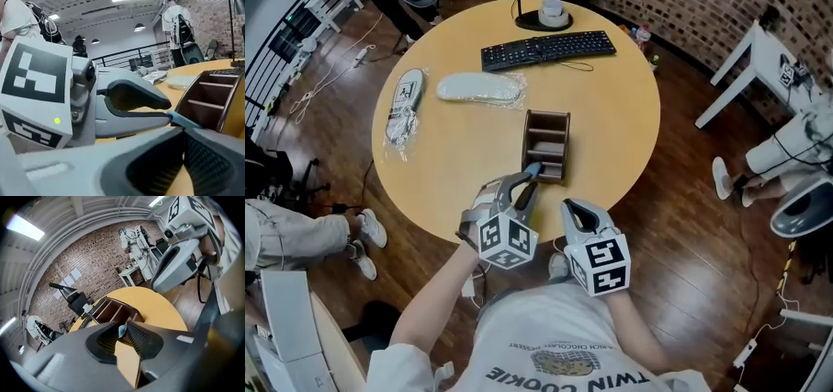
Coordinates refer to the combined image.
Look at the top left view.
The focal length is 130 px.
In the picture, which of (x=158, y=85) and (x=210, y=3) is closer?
(x=158, y=85)

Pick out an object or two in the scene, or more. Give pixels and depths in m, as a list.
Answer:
- organizer [236,94]: 0.152 m

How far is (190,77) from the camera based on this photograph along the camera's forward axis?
52.5 centimetres

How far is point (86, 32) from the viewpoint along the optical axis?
534.1cm

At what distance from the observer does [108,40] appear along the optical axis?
5244 millimetres

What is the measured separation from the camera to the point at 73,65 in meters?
0.147

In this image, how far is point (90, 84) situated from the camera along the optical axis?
16.4 centimetres

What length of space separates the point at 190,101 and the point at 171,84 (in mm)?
341

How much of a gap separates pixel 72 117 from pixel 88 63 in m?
0.057

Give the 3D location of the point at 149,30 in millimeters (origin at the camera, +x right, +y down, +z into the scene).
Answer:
(895, -2648, 4695)

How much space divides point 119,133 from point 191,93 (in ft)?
0.554

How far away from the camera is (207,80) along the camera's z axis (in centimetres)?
24.5

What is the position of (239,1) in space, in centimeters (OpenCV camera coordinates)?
(53.4, -47.0, 33.3)

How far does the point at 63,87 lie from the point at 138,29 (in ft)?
17.417

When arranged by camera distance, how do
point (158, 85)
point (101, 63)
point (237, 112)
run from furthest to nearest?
point (101, 63) > point (158, 85) > point (237, 112)

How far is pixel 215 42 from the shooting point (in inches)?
76.32

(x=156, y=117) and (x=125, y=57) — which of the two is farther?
(x=125, y=57)

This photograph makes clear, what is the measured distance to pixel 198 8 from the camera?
2.195 metres
